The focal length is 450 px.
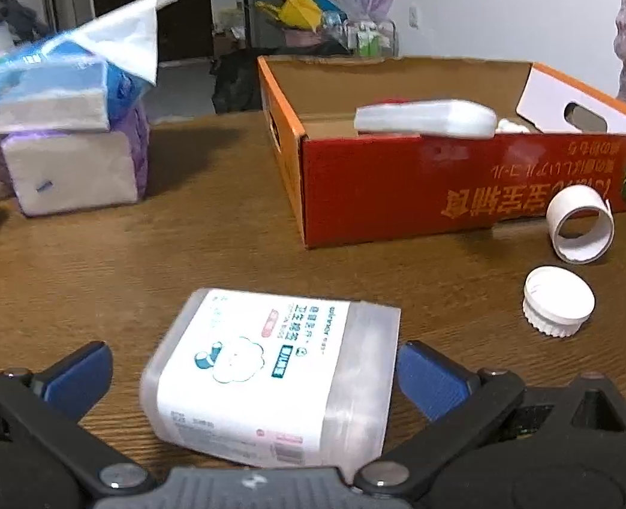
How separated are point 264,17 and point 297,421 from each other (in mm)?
2866

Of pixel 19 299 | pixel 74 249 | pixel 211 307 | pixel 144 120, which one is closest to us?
pixel 211 307

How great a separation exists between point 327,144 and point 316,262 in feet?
0.228

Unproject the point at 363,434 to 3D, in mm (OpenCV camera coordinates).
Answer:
(16, 53, 126)

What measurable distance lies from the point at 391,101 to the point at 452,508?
0.450 metres

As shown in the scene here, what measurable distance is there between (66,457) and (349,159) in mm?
205

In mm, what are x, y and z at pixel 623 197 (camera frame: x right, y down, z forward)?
(258, -42, 302)

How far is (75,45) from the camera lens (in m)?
0.249

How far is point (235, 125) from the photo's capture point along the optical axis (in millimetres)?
445

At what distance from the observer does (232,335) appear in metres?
0.154

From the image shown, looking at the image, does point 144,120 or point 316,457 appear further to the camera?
point 144,120

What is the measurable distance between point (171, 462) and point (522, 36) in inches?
51.32

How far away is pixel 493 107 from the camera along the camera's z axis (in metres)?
0.483

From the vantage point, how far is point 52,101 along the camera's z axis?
25.6cm

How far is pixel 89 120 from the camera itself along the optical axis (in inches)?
10.53

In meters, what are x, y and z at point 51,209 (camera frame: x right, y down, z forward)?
(-0.197, -0.033, 0.298)

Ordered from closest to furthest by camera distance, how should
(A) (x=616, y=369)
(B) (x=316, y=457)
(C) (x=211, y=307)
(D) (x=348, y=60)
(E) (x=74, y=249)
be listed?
(B) (x=316, y=457)
(C) (x=211, y=307)
(A) (x=616, y=369)
(E) (x=74, y=249)
(D) (x=348, y=60)

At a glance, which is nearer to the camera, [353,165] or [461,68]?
[353,165]

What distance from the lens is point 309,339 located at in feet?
0.503

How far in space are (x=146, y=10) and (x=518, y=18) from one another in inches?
45.00

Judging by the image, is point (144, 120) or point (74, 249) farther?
point (144, 120)

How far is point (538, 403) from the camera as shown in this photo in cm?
8.9

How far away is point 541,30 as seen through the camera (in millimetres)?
973
